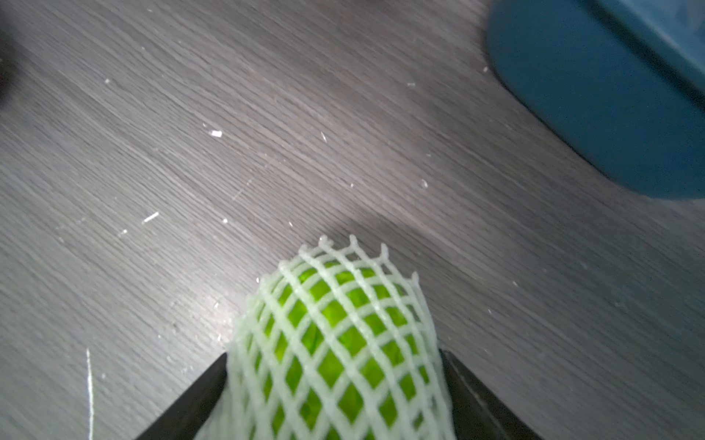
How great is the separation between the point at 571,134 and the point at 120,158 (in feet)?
0.787

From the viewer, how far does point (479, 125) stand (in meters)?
0.135

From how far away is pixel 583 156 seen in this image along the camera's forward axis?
12.7cm

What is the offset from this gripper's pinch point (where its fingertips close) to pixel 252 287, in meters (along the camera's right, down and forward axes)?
(-0.048, -0.017, 0.039)

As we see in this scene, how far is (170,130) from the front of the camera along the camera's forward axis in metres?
0.142

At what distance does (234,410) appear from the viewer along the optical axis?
0.237ft

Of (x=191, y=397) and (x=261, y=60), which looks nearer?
(x=191, y=397)

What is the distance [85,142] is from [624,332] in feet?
1.011

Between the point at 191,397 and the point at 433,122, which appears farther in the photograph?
the point at 433,122

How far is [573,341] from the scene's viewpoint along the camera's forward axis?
0.412 ft

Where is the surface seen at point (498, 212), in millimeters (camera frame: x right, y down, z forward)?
(85, -4, 131)

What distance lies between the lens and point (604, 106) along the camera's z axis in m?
0.098

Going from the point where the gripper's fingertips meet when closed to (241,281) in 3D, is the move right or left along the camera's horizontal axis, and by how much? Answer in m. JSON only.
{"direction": "left", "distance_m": 0.054}

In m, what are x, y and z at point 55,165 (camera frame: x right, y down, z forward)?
(-0.165, -0.031, 0.143)

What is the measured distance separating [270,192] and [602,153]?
0.165 m

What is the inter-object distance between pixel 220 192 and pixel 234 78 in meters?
0.062

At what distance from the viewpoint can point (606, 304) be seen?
4.97 inches

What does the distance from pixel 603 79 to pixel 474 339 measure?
11.5 centimetres

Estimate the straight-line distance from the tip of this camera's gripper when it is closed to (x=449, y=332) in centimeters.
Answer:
6.5

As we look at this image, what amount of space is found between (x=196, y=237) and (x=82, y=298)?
0.235 feet

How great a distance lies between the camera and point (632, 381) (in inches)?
4.85

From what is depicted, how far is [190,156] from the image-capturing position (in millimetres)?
140

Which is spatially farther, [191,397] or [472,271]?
[472,271]

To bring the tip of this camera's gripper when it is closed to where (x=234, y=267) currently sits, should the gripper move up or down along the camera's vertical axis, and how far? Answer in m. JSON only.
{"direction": "up", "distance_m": 0.027}

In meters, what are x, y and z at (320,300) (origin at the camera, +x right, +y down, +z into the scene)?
(-0.006, 0.024, 0.080)
